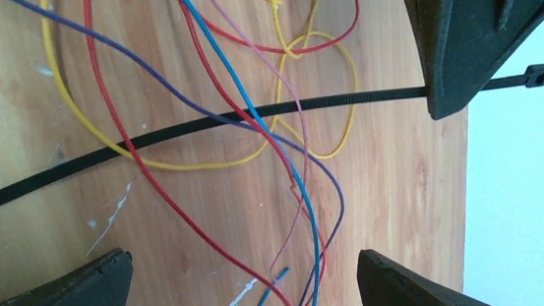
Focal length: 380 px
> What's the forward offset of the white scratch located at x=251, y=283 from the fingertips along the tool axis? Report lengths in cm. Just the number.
2.4
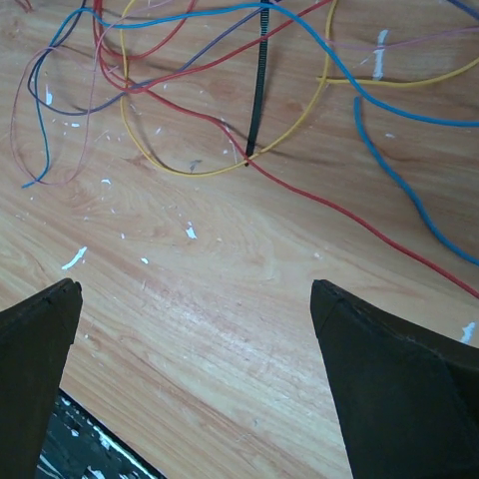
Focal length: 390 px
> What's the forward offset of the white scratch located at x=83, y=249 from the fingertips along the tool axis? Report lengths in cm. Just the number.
10.9
